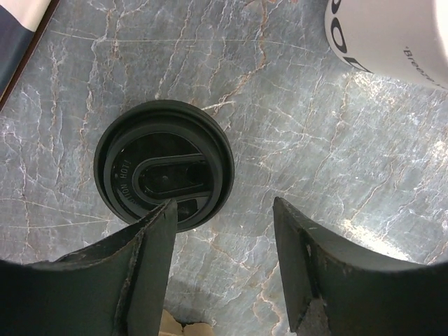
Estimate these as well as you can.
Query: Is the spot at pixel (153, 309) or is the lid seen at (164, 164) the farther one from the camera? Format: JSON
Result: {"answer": "lid seen at (164, 164)"}
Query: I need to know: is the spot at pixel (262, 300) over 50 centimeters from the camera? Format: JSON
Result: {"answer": false}
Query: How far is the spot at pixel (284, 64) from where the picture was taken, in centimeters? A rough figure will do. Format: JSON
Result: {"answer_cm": 18}
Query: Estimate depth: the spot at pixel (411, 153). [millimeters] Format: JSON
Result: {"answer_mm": 203}
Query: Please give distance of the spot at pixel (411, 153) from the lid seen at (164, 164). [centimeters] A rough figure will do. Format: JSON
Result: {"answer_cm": 18}
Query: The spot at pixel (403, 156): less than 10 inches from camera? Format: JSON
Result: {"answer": true}
